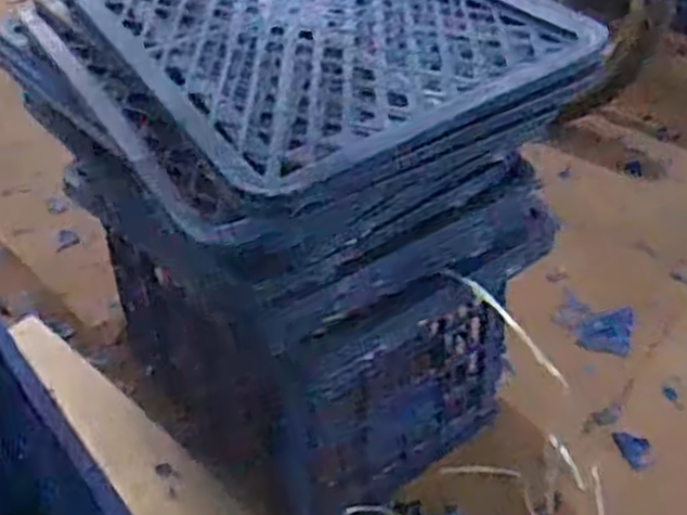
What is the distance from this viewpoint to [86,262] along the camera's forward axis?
1418 millimetres

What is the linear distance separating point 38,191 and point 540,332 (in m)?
0.992

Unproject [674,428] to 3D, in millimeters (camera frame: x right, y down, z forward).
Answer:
(427, 219, 1101)

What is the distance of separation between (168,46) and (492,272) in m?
0.405

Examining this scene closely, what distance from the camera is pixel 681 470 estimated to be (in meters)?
1.061

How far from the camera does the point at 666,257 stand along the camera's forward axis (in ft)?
4.620

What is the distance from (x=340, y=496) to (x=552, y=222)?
0.396 meters

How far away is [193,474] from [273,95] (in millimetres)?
451

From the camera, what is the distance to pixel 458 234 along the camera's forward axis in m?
0.860

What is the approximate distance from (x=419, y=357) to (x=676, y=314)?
46.0 cm

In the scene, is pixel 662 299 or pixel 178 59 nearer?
pixel 178 59

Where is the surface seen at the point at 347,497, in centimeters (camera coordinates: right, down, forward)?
(0.4, 27.4, 98.1)

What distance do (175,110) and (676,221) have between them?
103.1 centimetres

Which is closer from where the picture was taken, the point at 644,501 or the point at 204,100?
the point at 204,100

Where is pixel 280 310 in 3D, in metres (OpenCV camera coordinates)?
(-0.068, 0.056, 0.889)

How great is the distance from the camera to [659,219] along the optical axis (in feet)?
4.659

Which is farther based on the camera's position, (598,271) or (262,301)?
(598,271)

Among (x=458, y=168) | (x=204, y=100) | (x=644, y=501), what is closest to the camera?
(x=204, y=100)

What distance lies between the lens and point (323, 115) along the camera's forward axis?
0.670 m

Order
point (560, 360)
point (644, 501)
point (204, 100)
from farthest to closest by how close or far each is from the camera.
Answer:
point (560, 360) → point (644, 501) → point (204, 100)

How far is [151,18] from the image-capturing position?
802 millimetres

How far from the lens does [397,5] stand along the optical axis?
2.633 ft

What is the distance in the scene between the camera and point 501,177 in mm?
847
